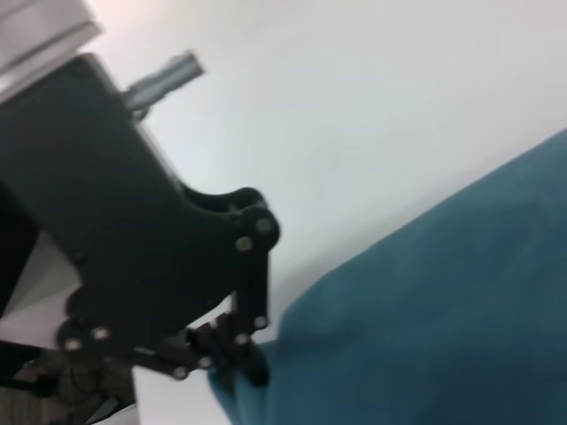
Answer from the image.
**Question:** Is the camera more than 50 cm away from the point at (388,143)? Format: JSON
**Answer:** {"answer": false}

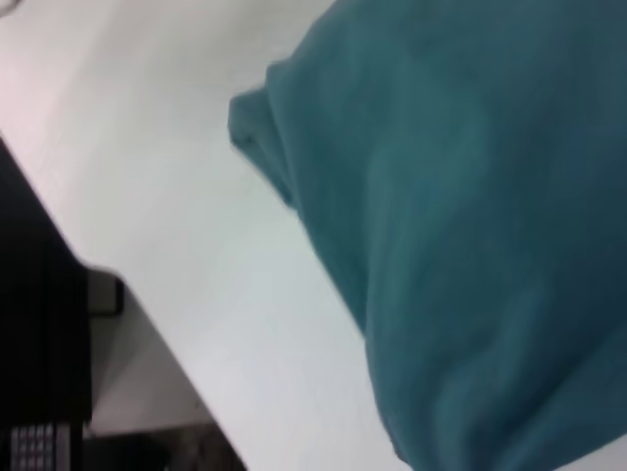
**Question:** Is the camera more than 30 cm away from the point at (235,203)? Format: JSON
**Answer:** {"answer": true}

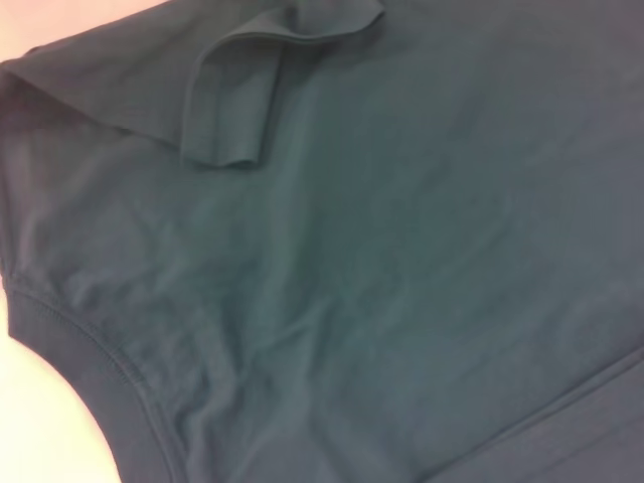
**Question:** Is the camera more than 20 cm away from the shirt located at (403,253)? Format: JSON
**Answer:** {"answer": true}

